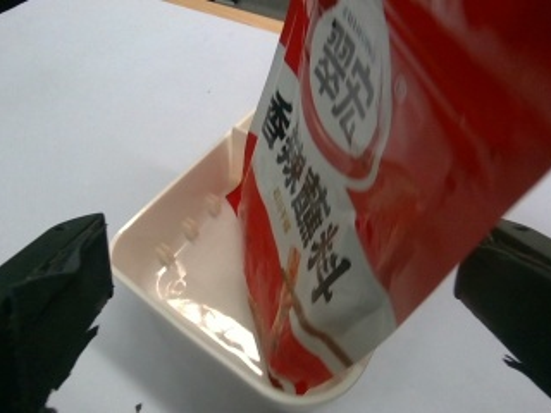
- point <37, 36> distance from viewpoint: 43.8 cm
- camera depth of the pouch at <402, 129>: 9.5 cm
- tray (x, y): <169, 250>
